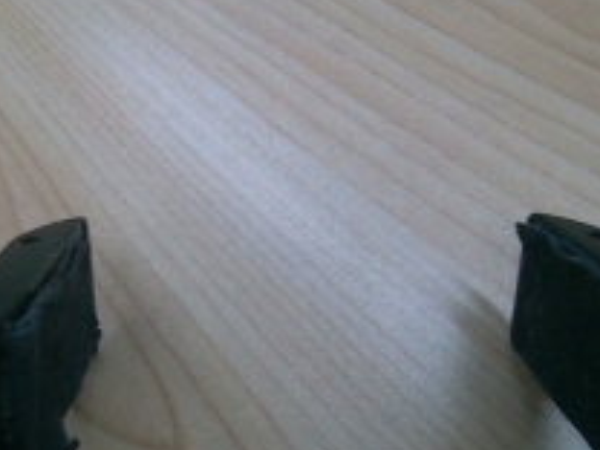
Measured from the camera, the closer of pixel x=592, y=191 and pixel x=362, y=373 is pixel x=362, y=373.
Measured from the camera, pixel x=359, y=76 is 5 inches away.
The distance between the lens and pixel x=598, y=108 is 6 inches.
The photo places pixel x=160, y=139 at a depth of 5 inches.
The distance between the lens and pixel x=197, y=220 is 5 inches.
Looking through the camera, pixel x=165, y=359 is about 4 inches away.
The 3D distance between pixel x=359, y=76 and pixel x=197, y=220 comes to 2 inches.
